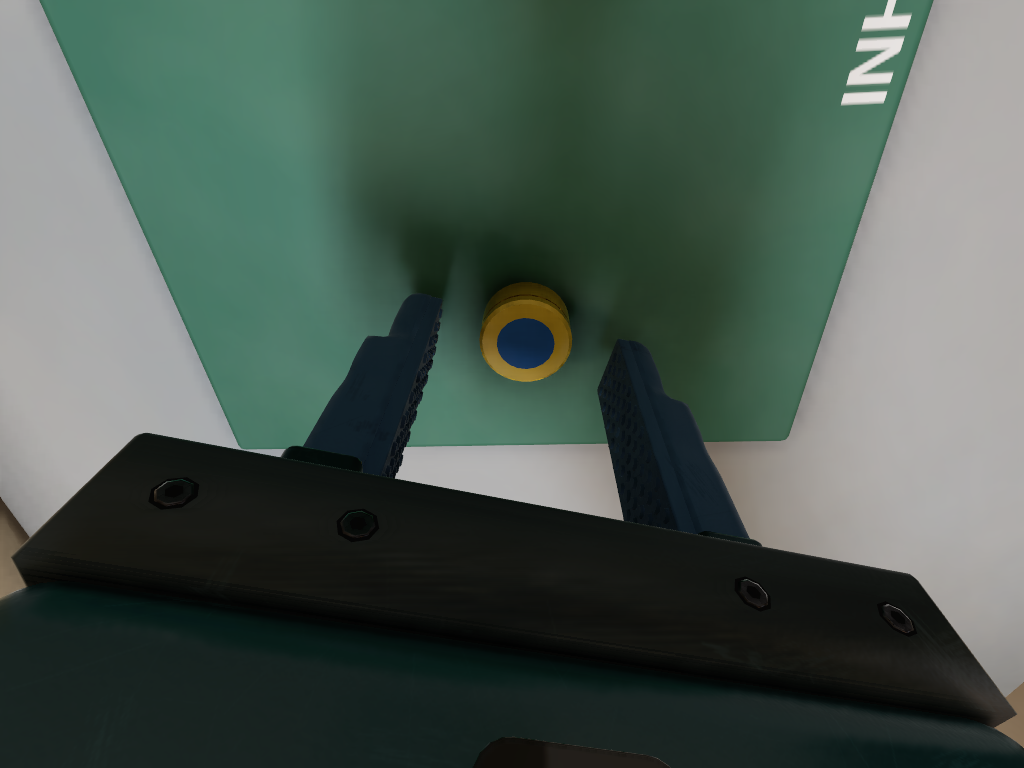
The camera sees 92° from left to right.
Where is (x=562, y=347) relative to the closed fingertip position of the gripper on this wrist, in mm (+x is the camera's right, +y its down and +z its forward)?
(12, 0, 2)

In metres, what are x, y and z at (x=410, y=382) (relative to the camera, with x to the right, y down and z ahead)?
(-0.022, 0.000, 0.106)

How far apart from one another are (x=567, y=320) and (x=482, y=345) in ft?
0.09

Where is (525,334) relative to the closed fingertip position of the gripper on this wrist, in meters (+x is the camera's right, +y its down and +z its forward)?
(0.000, -0.004, -0.001)

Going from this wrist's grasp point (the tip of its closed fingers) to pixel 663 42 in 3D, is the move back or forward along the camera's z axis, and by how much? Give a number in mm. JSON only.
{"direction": "back", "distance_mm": 29}

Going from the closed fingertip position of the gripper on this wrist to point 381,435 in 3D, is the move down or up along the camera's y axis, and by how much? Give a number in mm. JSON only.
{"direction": "down", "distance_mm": 21}

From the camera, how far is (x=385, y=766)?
0.04m

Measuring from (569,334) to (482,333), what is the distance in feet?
0.09

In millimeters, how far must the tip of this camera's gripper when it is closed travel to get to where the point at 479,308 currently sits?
23

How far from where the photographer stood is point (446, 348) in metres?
0.17

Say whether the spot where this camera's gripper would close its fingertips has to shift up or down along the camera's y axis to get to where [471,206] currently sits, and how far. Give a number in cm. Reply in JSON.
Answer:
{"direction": "up", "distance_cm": 4.1}

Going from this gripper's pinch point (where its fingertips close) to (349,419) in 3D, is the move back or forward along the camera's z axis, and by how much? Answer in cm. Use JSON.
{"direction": "back", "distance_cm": 6.1}

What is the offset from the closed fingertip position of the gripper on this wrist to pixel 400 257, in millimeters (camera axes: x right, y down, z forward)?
(-39, -28, 3)

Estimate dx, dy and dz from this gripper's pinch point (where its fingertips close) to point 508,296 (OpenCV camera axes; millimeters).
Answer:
(-5, -15, -1)

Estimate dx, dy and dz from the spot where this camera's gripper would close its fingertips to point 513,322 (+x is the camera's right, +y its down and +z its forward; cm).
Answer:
(-0.3, -0.7, -0.2)

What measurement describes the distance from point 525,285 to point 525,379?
0.03 meters

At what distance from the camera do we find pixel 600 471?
21.3cm

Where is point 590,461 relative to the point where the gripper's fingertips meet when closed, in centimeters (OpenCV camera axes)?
(3.0, 4.5, 5.8)

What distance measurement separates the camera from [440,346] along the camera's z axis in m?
0.17

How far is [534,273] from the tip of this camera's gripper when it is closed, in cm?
2.4
